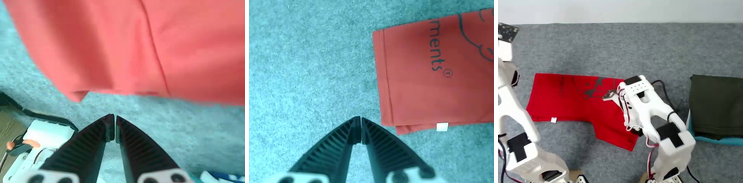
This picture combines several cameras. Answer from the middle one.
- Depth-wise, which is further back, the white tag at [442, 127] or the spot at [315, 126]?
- The spot at [315, 126]
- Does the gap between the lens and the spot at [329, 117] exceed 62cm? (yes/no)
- No
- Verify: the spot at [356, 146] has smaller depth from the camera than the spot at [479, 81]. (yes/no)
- No
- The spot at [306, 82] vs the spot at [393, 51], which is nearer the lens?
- The spot at [393, 51]
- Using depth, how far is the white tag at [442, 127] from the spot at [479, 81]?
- 7.2cm
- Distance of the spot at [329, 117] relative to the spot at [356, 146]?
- 6.5cm
